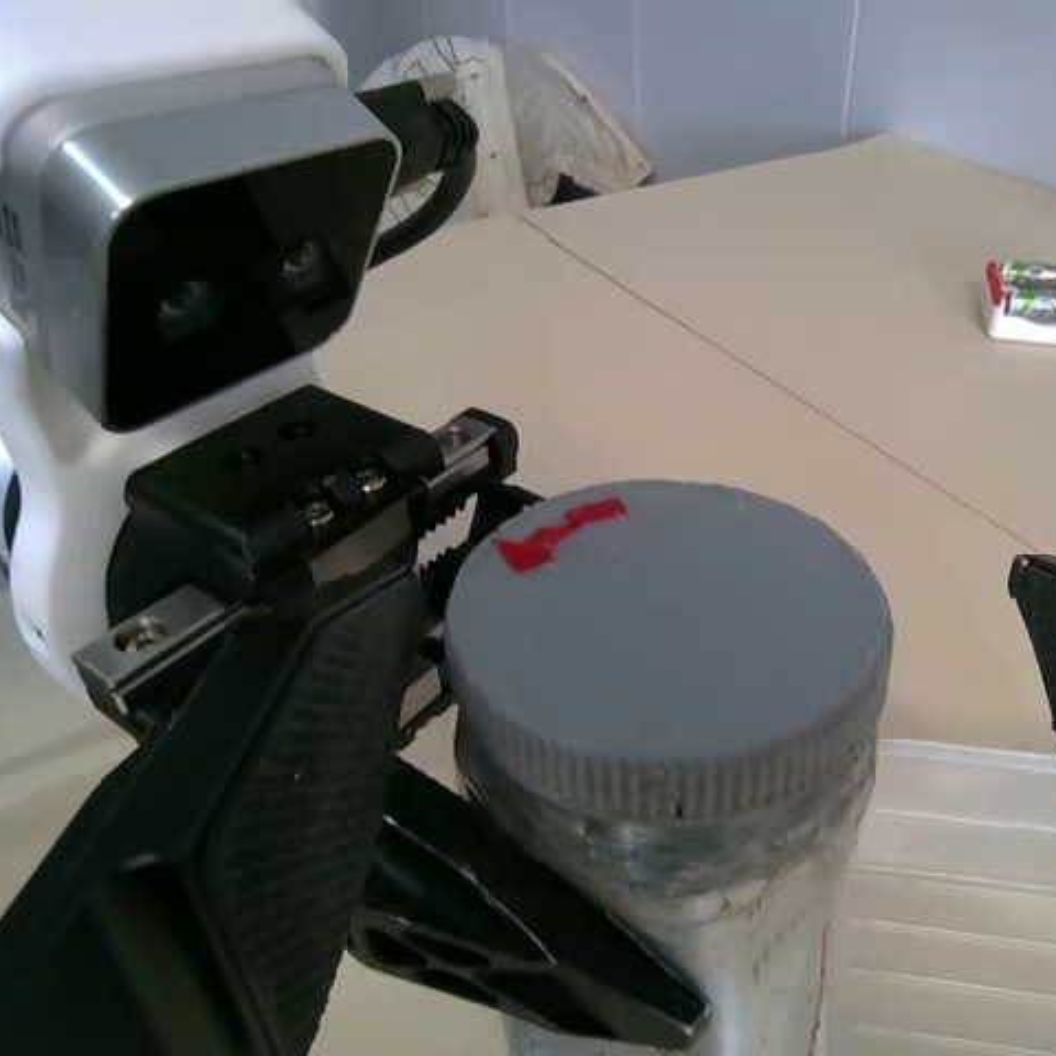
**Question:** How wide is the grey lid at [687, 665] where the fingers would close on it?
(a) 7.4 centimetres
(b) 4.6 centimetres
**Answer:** b

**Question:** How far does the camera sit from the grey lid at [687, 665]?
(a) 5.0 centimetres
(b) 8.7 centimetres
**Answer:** b

